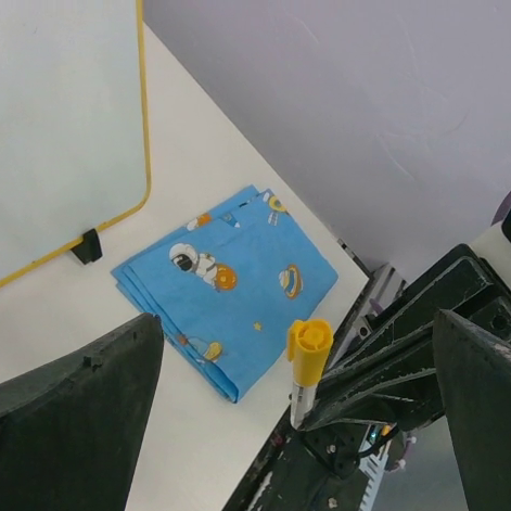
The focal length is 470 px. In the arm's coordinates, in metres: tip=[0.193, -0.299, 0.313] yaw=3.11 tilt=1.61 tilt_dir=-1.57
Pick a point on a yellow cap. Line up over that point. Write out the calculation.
Yellow cap: at (308, 333)
Going straight down, the gripper lands at: (291, 323)
Offset right in the picture ≈ 0.006 m
Offset up in the picture ≈ -0.002 m
Picture right, in the arm's axes = (cos(yaw), sin(yaw)) = (cos(3.11), sin(3.11)) = (-1.000, 0.032)
Picture up, in the arm's axes = (-sin(yaw), cos(yaw)) = (-0.032, -1.000)
Move = offset right × picture right + offset up × picture up = 0.006 × (-1.000, 0.032) + (-0.002) × (-0.032, -1.000) = (-0.006, 0.002) m
Goal = tip + move = (0.193, -0.299) + (-0.006, 0.002) = (0.187, -0.297) m
Length of the move = √((-0.006)² + 0.002²) = 0.006 m
Lined up before moving (within 0.02 m)? 0.006 < 0.02, so yes
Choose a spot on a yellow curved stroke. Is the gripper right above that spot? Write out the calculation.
Yellow curved stroke: at (65, 248)
Going straight down, the gripper lands at: (291, 323)
Offset right in the picture ≈ -0.057 m
Offset up in the picture ≈ 0.201 m
Picture right, in the arm's axes = (cos(yaw), sin(yaw)) = (cos(3.11), sin(3.11)) = (-1.000, 0.032)
Picture up, in the arm's axes = (-sin(yaw), cos(yaw)) = (-0.032, -1.000)
Move = offset right × picture right + offset up × picture up = -0.057 × (-1.000, 0.032) + 0.201 × (-0.032, -1.000) = (0.051, -0.203) m
Goal = tip + move = (0.193, -0.299) + (0.051, -0.203) = (0.244, -0.502) m
Length of the move = √(0.051² + (-0.203)²) = 0.209 m
Lined up (within 0.02 m)? 0.209 ≥ 0.02, so no
